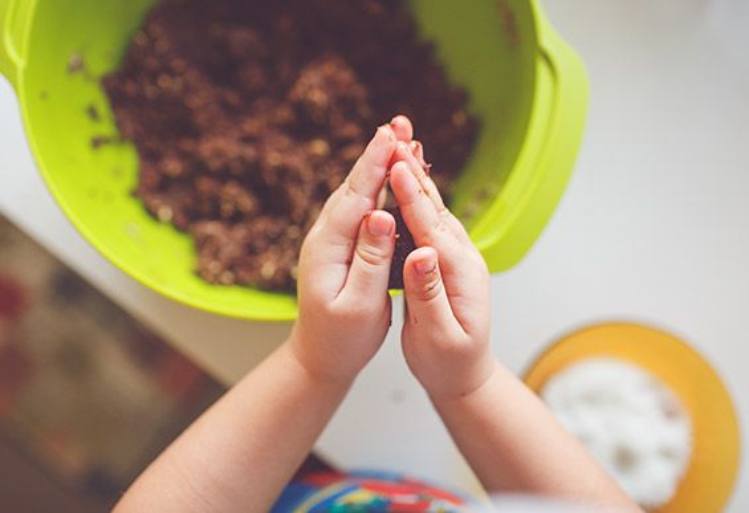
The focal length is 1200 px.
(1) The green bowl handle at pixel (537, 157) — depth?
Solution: roughly 0.595 metres
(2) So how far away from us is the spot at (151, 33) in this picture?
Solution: roughly 0.677 metres
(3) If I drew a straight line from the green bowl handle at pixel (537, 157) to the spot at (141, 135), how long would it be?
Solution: roughly 0.228 metres
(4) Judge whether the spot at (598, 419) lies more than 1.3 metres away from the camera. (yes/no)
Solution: no
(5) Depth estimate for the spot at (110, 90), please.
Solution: roughly 0.671 metres
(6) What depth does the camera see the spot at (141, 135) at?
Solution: roughly 0.676 metres
